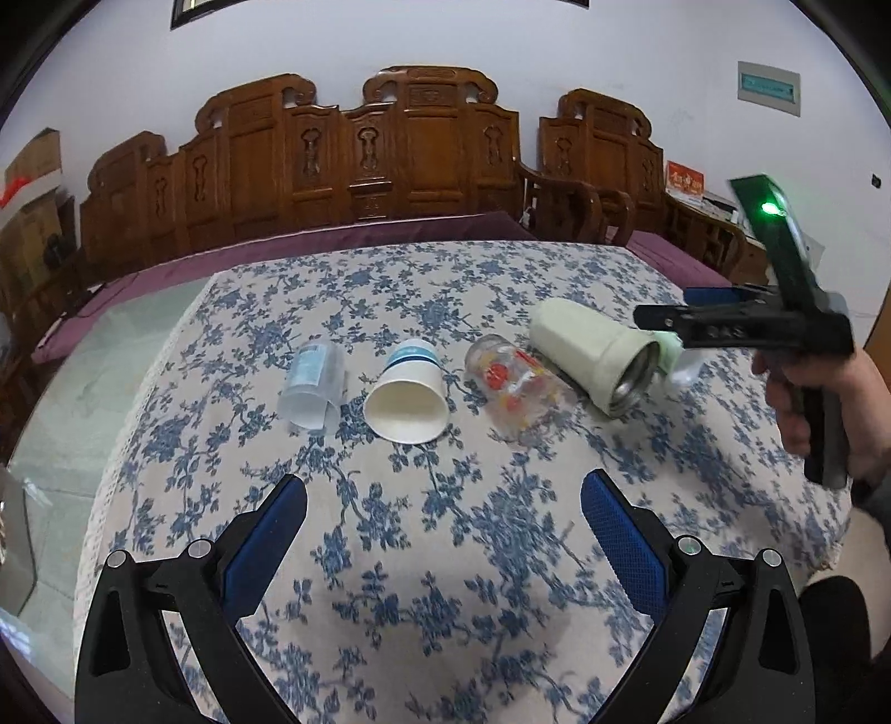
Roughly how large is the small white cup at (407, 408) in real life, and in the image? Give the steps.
Physical size: about 8.9 cm
Endpoints: (390, 440), (438, 355)
Size in pixels = sqrt((438 - 390)^2 + (440 - 355)^2) = 98 px
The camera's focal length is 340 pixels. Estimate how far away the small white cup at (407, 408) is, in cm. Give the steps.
Distance from the camera = focal length * physical size / size in pixels = 340 * 8.9 / 98 = 30.9 cm
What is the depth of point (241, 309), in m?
0.475
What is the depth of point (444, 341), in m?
0.415
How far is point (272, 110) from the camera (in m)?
0.881
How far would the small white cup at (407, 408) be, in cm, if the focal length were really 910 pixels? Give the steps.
Distance from the camera = focal length * physical size / size in pixels = 910 * 8.9 / 98 = 82.6 cm
